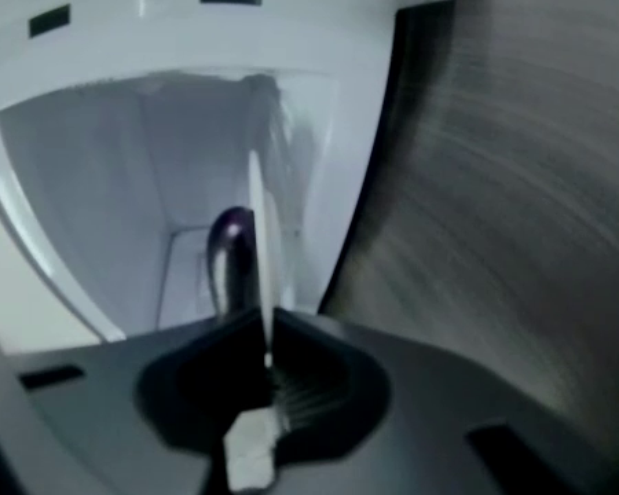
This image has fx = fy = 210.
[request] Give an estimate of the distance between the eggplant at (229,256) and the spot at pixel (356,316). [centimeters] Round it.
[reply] 12 centimeters
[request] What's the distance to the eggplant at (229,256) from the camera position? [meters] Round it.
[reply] 0.12 meters
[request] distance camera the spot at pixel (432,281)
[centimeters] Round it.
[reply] 11 centimeters
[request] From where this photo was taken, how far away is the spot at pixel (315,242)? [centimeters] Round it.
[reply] 15 centimeters
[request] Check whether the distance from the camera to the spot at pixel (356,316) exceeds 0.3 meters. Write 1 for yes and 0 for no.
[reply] 0
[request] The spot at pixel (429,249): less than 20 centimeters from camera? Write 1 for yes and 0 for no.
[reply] 1
